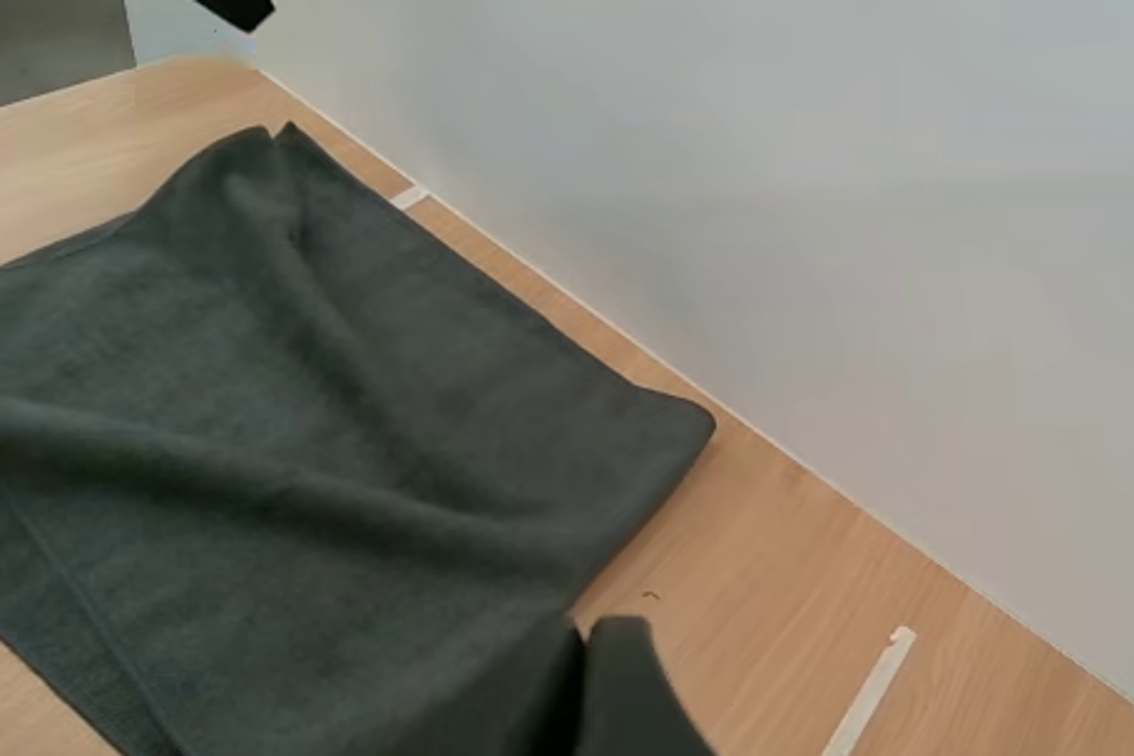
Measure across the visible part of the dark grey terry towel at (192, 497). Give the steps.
True size ≈ 34.4 cm
Edge pixels: (33, 665), (437, 239)
Size in the image = √((437 - 33)² + (665 - 239)²) = 587 px
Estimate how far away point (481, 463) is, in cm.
54.8
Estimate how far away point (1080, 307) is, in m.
0.464
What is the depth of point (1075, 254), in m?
0.452
